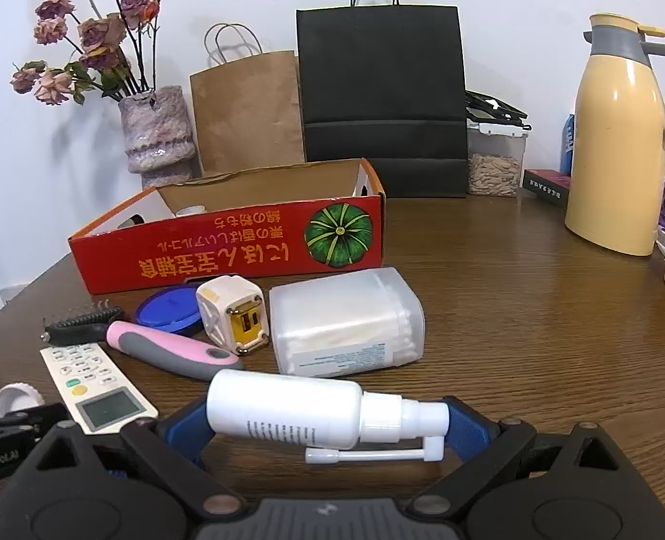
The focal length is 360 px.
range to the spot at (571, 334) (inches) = 8.5
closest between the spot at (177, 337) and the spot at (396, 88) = spot at (177, 337)
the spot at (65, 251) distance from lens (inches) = 31.0
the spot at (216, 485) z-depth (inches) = 2.2
